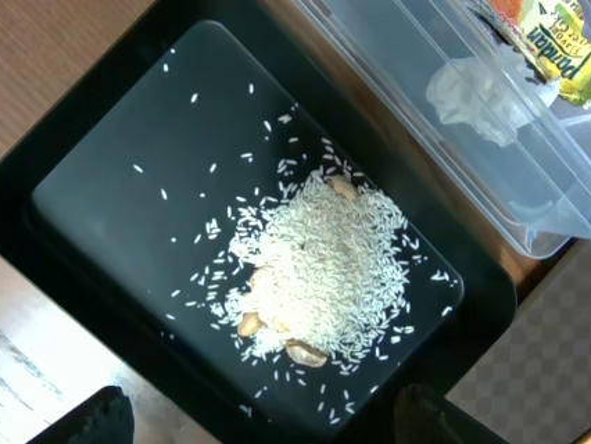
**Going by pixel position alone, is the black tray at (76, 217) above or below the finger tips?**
above

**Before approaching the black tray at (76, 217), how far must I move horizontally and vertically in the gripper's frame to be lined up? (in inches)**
left 4.3in, down 1.1in

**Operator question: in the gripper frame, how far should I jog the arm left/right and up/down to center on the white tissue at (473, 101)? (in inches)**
right 4.6in, up 1.5in

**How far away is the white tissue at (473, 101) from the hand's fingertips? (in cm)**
21.9cm

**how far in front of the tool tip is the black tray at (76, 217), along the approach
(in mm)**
181mm

